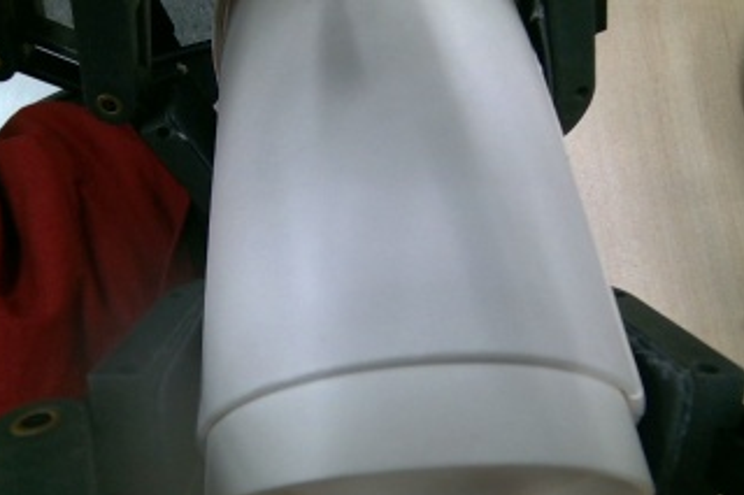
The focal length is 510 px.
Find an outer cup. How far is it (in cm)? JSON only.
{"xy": [391, 210], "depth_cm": 6.1}
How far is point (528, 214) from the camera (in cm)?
6.4
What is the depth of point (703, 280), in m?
0.154
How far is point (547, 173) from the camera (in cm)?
6.9
